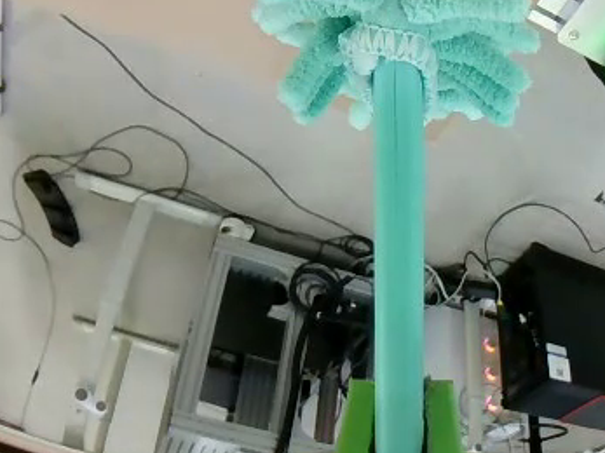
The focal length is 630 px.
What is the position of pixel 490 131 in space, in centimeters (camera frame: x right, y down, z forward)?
(48.6, -25.0, 158.6)

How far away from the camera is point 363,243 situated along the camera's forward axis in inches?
79.91

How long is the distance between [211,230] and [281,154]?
42.1cm

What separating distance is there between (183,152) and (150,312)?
3.112 feet

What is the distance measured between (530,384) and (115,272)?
1.214 m

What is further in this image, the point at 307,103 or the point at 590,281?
the point at 590,281

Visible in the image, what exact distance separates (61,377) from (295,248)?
76.33 inches

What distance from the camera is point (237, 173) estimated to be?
1.877 metres

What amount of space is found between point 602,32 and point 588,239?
1.449 meters

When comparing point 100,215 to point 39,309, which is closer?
point 100,215

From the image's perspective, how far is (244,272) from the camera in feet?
6.464

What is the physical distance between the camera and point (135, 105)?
67.82 inches

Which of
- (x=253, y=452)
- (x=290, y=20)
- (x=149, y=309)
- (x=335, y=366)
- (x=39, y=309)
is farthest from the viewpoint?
(x=39, y=309)

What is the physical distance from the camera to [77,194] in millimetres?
2059

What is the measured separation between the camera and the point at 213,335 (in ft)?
6.079

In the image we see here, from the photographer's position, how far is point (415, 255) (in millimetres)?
118

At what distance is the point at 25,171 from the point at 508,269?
5.377 ft

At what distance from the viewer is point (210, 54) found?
0.497 m

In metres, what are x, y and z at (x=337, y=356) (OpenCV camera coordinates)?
(0.108, 0.420, 2.020)

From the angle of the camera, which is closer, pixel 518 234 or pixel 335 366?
pixel 518 234

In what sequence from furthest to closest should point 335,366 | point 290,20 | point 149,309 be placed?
point 149,309 → point 335,366 → point 290,20

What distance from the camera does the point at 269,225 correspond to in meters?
2.038

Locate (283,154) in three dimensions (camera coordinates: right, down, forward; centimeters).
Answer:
(-5.6, -20.5, 179.2)
